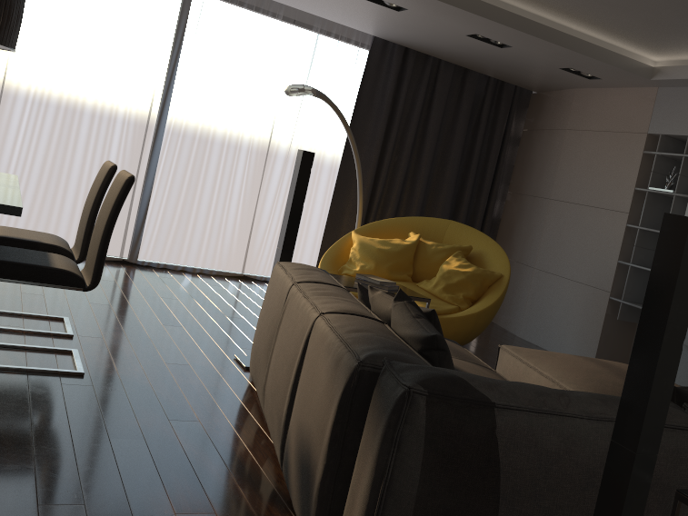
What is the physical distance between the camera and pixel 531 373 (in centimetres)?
434

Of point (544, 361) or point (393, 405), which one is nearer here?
point (393, 405)

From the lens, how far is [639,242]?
21.0 feet

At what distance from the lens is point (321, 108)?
782cm

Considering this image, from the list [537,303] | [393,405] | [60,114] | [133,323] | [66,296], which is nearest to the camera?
[393,405]

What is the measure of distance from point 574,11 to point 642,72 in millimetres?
1065

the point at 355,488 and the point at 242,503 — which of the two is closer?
the point at 355,488

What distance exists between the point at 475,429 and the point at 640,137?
201 inches

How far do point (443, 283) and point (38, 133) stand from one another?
3495 mm

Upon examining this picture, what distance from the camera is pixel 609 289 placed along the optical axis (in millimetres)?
6615

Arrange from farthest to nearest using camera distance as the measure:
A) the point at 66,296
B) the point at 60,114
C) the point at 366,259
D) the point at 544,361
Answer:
1. the point at 60,114
2. the point at 366,259
3. the point at 66,296
4. the point at 544,361

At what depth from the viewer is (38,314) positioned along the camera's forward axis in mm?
4941

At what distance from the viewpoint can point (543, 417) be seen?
220 cm

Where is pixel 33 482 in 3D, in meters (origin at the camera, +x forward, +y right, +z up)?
(2.79, -0.98, -0.72)

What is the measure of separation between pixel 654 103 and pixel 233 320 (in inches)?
151

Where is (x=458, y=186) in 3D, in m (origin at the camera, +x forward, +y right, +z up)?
(8.43, 1.21, 0.76)

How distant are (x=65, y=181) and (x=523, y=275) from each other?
421cm

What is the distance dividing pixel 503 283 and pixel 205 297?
7.71 ft

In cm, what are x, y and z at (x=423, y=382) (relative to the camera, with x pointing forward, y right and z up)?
(214, 21, -33)

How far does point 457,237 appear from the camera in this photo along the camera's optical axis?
21.7 feet

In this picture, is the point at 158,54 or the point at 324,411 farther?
the point at 158,54

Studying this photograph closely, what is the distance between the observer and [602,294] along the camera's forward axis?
669 centimetres

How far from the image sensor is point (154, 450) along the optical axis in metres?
3.23
